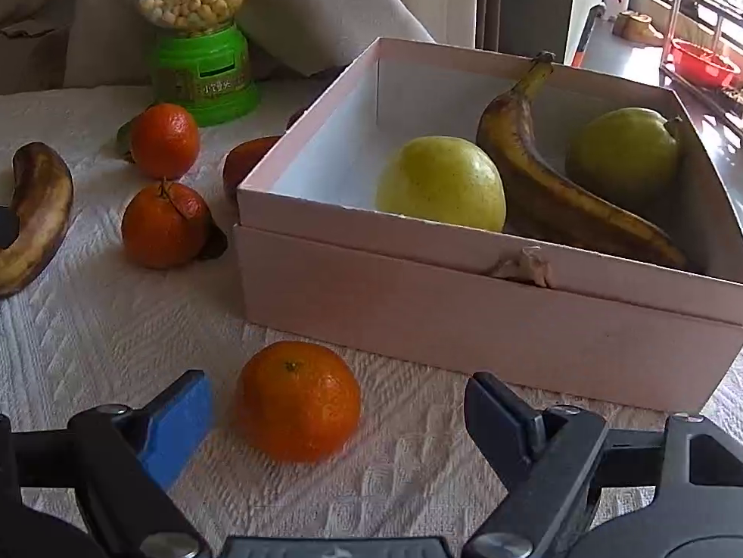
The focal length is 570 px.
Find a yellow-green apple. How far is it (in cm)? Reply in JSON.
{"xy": [439, 184], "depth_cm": 23.4}
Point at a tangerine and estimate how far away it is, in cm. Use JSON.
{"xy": [297, 399], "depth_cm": 17.2}
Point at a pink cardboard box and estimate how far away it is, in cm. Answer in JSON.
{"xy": [479, 313], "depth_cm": 19.4}
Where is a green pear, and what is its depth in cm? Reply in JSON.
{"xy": [621, 151], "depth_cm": 26.1}
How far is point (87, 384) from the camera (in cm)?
21.2
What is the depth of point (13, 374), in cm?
21.5
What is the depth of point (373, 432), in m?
0.20
